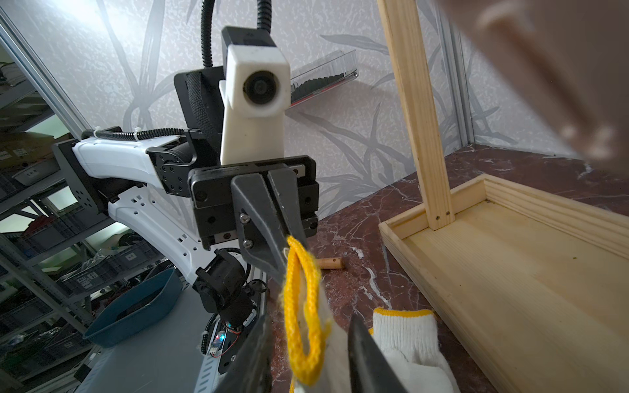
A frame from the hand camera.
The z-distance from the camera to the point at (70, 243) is 1829mm.
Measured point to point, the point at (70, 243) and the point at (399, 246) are 2582mm apart.
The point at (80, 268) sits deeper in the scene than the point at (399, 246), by 1645mm.
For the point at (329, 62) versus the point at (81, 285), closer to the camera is the point at (329, 62).
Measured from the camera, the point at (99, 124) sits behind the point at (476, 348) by 374mm.
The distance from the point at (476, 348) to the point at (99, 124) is 910mm.
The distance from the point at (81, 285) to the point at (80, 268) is 155mm.
